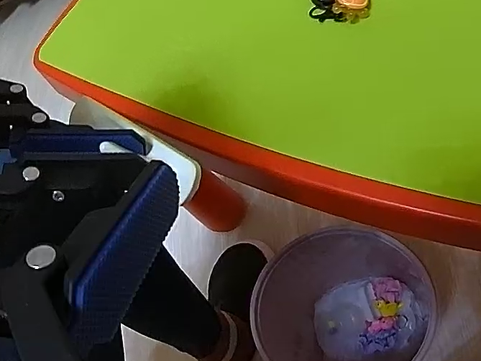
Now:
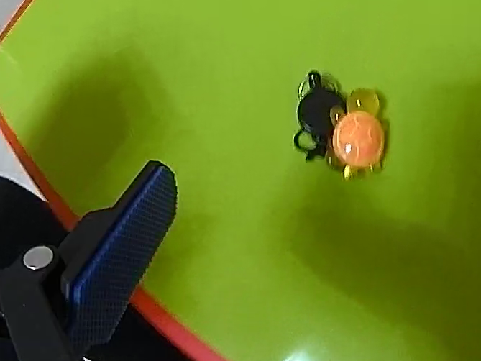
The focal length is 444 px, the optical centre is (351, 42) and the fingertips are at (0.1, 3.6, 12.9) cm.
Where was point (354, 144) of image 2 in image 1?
out of view
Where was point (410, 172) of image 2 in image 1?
[388, 13]
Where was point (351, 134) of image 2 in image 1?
out of view
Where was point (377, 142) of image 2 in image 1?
out of view
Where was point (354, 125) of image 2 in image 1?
out of view
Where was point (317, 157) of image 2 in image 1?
[326, 19]
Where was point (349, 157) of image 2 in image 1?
[348, 2]
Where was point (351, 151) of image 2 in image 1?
out of view
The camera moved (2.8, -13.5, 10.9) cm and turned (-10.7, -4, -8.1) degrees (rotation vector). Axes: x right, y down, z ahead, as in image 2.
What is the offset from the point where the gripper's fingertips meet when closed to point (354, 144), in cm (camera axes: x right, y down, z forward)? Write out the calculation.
Same point in image 1: out of view, so can't triangulate
Depth ~ 19.4 cm
Right of the camera = (x - centre x) * depth / focal length = (354 - 351) * 19.4 / 444 = 0.1 cm
Down from the camera = (y - centre y) * depth / focal length = (144 - 42) * 19.4 / 444 = 4.5 cm
Offset = (right, down, depth) - fingertips = (0.1, 4.5, 19.4) - (0.1, 3.6, 12.9) = (0.0, 0.9, 6.5) cm
Would closing now pinch that exact spot? no
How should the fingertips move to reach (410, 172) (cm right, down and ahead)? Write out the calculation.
Same point in image 1: (388, 13)
Lens distortion: small
Corrected for the turn = (388, 13) rotated by (10.7, 4, 8.1) degrees = (431, -65)
Disparity in y = -65 - 172 = -237 px
Pixels from centre = -65 - 42 = -107 px
Depth = (focal length * move down - pixels from centre * move ahead) / disparity = (444 * (-13.5) - (-107) * 10.9) / (-237) = (-5994 - (-1166.3)) / (-237) = -4827.7 / (-237) = 20.4 cm
Right of the camera ~ 2.8 cm
Down from the camera ~ 6.2 cm
Offset = (right, down, depth) - fingertips = (2.8, 6.2, 20.4) - (0.1, 3.6, 12.9) = (2.7, 2.6, 7.5) cm
Would closing now pinch that exact spot? no
